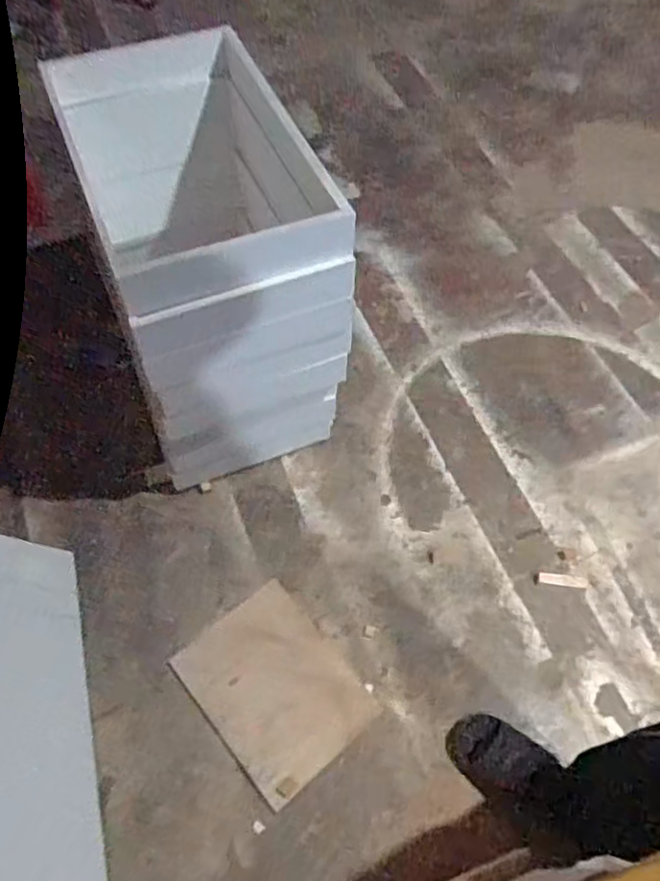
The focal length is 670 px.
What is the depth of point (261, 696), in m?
1.256
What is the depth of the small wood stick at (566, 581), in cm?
135.8
